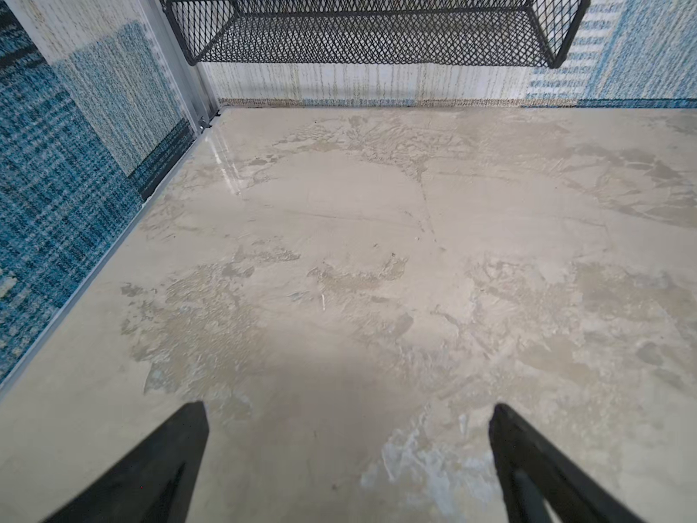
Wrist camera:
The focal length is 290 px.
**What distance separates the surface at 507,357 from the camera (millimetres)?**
I'd say 177 mm.

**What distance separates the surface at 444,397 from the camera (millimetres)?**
I'd say 167 mm.

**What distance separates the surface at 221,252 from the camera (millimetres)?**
I'd say 241 mm.

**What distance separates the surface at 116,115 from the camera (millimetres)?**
I'd say 314 mm.

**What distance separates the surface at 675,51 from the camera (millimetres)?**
I'd say 324 mm.

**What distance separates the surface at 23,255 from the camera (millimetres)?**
I'd say 243 mm.

